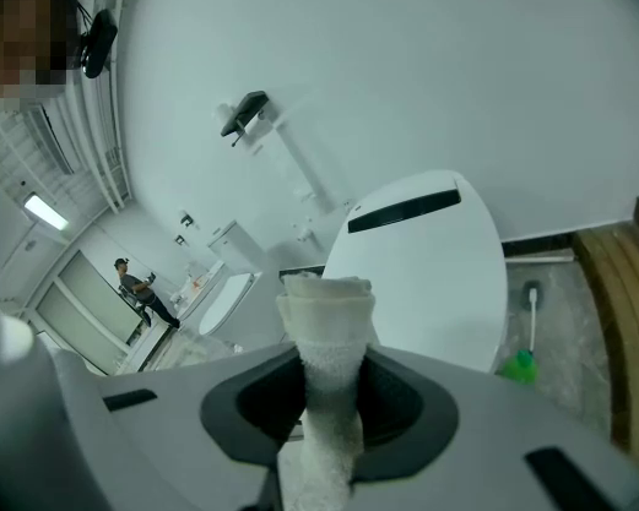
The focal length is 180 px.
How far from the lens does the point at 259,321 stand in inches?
41.04

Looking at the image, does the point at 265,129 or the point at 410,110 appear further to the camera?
the point at 265,129

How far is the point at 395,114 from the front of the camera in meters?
0.489

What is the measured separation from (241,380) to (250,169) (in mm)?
1128

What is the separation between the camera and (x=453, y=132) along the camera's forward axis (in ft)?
1.436

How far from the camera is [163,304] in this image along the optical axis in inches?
119.72

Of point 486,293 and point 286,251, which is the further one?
point 286,251

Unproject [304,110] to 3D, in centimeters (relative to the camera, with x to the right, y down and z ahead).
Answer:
(-6.3, -56.2, 61.5)

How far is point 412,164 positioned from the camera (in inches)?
22.92

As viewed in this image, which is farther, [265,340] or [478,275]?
[265,340]

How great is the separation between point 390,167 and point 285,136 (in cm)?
47.6

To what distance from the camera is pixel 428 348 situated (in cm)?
23.0

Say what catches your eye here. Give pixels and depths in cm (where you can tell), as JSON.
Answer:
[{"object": "lid", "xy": [428, 262], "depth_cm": 31.1}, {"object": "green brush", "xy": [523, 367]}, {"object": "cloth", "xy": [325, 336], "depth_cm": 8.5}]

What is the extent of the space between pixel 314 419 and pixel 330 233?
0.998m

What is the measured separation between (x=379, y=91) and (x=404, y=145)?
197mm

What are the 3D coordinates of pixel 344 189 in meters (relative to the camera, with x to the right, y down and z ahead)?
(0.109, -0.299, 0.805)

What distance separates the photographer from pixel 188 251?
331.7cm

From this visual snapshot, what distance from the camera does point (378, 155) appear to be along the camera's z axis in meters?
0.620
